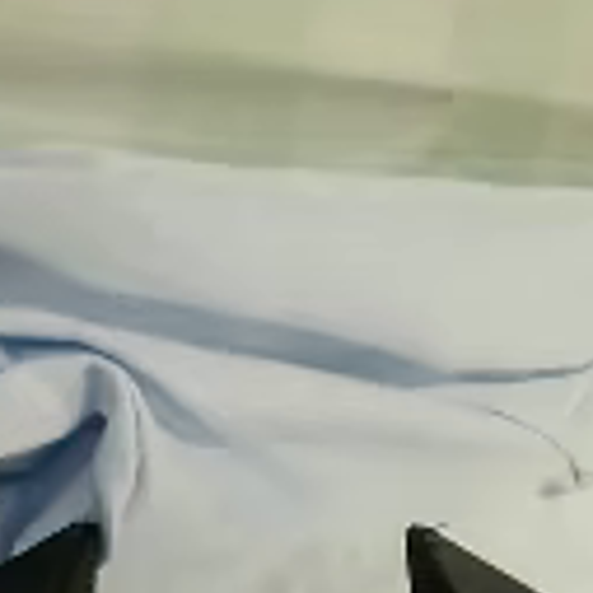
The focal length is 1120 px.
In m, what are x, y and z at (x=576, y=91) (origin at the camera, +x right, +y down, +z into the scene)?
(0.072, -0.052, 0.295)

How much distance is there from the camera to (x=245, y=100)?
22.5cm

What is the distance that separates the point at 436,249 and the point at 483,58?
0.046 m

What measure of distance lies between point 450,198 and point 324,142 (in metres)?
0.046

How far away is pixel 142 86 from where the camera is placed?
0.681 feet

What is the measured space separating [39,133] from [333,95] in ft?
0.226

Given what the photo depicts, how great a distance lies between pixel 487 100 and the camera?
0.896ft

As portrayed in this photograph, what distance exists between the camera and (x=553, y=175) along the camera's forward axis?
11.72 inches

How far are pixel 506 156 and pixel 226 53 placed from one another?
0.092m

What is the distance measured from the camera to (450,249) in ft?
0.914

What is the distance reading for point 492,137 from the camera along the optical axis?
27.7cm

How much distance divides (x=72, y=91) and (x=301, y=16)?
53mm

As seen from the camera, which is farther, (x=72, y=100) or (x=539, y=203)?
(x=539, y=203)

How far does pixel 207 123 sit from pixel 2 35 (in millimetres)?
46

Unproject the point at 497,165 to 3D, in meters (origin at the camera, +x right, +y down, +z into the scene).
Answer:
(0.049, -0.032, 0.282)

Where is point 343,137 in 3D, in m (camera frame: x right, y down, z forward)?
(0.010, -0.034, 0.245)

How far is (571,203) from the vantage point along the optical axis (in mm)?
305

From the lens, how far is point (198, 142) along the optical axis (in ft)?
0.721

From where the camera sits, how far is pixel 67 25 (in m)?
0.195
